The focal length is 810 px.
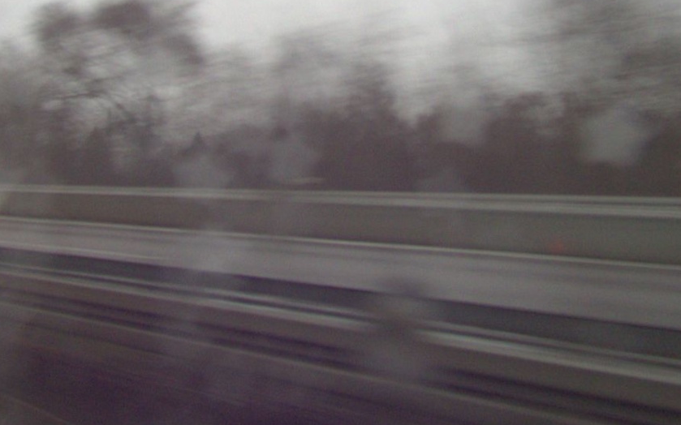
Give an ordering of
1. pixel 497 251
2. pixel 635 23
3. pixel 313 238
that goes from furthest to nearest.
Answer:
pixel 635 23, pixel 313 238, pixel 497 251

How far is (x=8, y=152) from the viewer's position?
3708 cm

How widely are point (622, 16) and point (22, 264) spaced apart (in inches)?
675

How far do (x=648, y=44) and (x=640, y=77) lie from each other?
949 mm

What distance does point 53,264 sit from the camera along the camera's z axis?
1314 cm

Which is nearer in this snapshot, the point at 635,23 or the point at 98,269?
the point at 98,269

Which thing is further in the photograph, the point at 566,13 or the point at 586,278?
the point at 566,13

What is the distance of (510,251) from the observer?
3.30m

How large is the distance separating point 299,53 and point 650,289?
27440mm

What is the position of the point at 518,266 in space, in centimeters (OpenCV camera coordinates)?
(71, 21, 339)

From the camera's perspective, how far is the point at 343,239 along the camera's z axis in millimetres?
3713

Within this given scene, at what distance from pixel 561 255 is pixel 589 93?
19175 mm

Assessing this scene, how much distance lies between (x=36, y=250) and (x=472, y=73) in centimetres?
1654

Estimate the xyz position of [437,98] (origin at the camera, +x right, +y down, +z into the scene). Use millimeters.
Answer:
(2641, -3131, 22881)

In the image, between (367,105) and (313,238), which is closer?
(313,238)

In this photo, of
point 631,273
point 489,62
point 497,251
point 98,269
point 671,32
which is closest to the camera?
point 631,273

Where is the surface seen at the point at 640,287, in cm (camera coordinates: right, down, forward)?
(105, 25, 302)

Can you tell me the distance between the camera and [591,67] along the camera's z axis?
23.5 m

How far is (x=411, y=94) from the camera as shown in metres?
23.0

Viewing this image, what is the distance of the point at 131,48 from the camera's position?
113ft

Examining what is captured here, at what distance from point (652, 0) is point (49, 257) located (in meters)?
16.4

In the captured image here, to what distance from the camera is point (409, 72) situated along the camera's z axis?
2348 centimetres

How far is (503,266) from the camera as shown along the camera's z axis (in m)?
3.38
